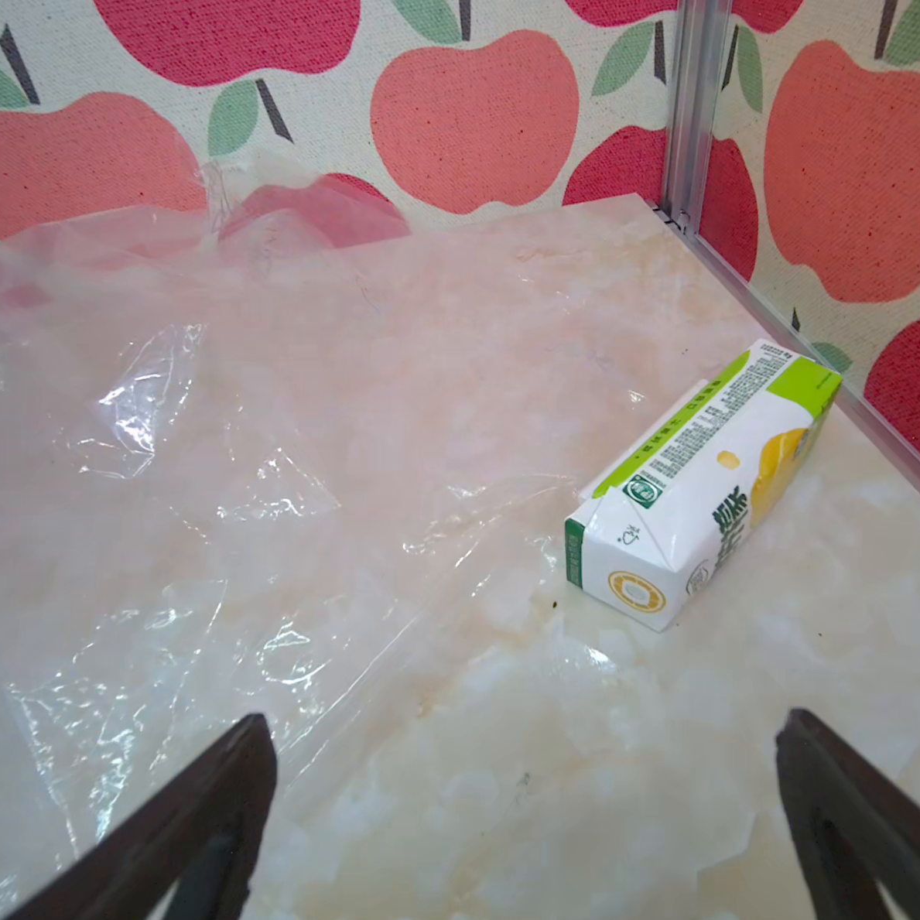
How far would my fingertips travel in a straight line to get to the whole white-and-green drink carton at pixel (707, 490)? 13.6 cm
